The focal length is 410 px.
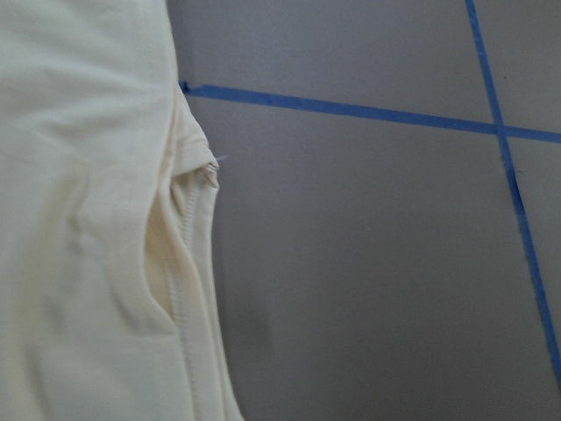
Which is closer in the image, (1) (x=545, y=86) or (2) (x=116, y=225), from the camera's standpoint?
(2) (x=116, y=225)

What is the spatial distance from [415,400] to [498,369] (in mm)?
70

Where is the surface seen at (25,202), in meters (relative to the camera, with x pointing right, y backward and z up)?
(-0.132, -0.210, 0.004)

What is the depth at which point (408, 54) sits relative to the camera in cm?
34.4

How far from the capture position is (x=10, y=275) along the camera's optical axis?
0.639 feet

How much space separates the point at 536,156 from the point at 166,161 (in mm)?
314

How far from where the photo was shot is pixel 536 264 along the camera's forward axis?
0.32 metres

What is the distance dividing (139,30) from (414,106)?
0.699 ft

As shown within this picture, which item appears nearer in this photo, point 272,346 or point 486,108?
point 272,346

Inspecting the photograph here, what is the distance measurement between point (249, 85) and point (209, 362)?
0.605 ft

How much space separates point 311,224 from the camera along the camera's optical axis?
0.27 metres

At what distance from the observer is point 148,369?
0.690ft

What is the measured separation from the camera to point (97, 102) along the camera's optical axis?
0.24 m

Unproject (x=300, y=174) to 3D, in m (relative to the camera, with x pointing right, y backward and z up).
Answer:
(0.013, -0.279, 0.024)

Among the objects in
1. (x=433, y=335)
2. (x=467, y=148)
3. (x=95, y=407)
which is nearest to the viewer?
(x=95, y=407)

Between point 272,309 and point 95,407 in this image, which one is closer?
point 95,407

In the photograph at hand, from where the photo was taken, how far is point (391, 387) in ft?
0.83

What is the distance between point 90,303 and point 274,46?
0.709 feet

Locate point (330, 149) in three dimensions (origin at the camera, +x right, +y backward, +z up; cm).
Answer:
(3.6, -29.2, 4.3)

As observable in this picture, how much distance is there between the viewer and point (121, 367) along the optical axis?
207 millimetres

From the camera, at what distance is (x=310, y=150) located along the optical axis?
0.29 m

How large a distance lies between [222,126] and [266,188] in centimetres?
5.1

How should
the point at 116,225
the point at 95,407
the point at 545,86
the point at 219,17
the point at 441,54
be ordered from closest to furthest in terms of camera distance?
the point at 95,407, the point at 116,225, the point at 219,17, the point at 441,54, the point at 545,86
